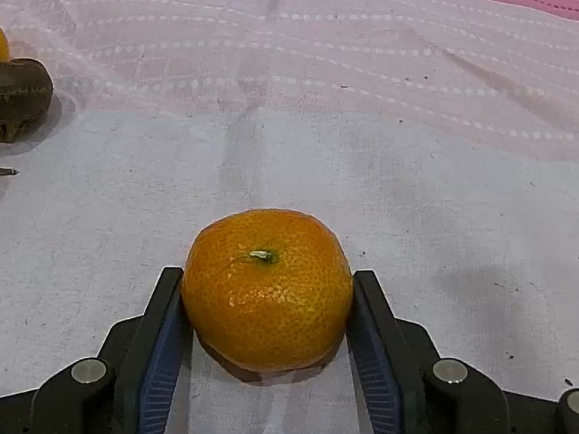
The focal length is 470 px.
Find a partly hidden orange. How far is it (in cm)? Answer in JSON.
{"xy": [268, 285], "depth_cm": 9.7}
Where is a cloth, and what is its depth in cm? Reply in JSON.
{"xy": [569, 162], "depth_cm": 15.6}
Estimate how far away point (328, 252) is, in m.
0.106
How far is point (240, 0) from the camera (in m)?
0.221
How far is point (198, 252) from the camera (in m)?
0.109
